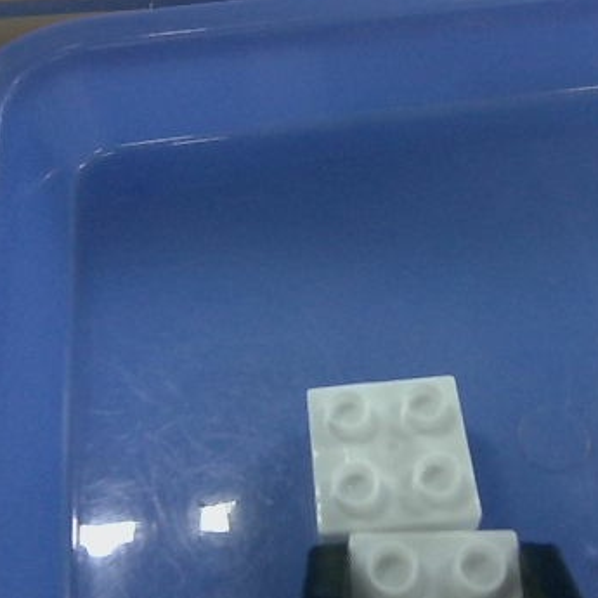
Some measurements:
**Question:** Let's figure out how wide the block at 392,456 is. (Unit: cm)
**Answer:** 3.1 cm

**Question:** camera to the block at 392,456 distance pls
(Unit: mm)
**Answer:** 163 mm

